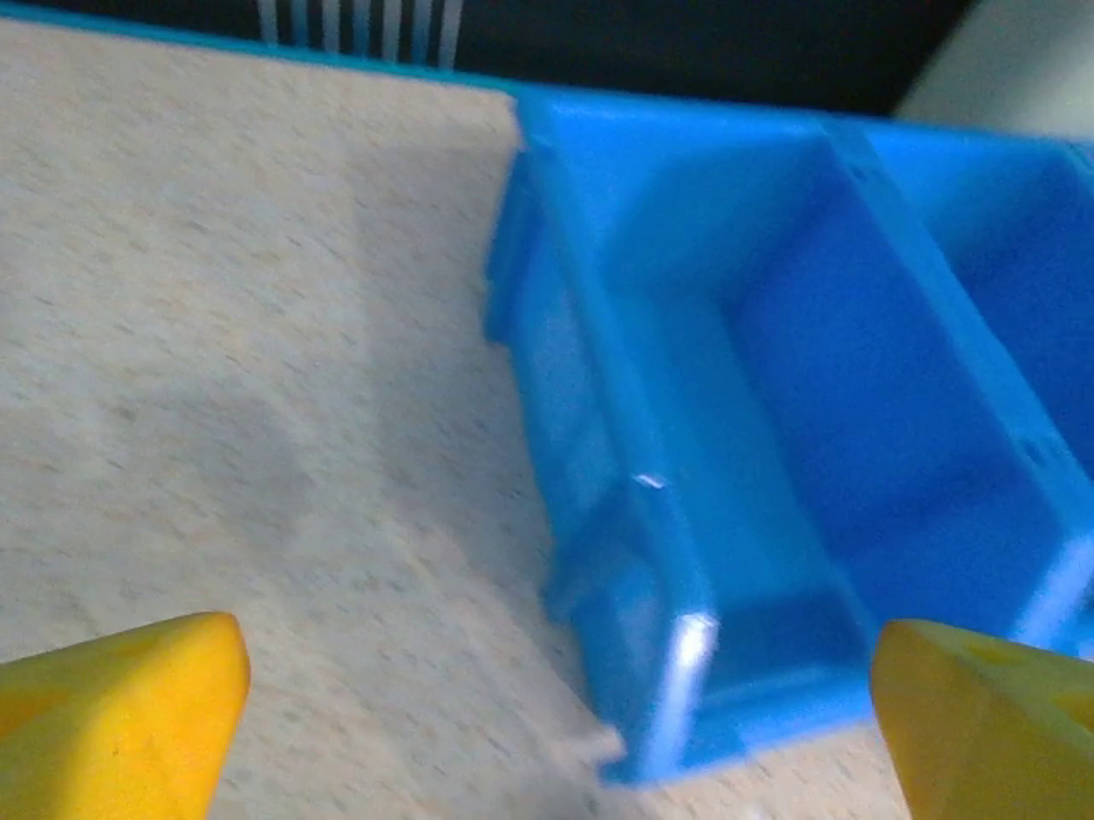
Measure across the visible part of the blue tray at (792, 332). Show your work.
Physical size ≈ 25.1 cm
Opposite edges: (789, 113), (789, 738)
Apparent size = 738 − 113 = 625 px
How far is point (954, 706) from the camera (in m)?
0.075
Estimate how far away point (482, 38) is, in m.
0.442
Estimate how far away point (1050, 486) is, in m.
0.213
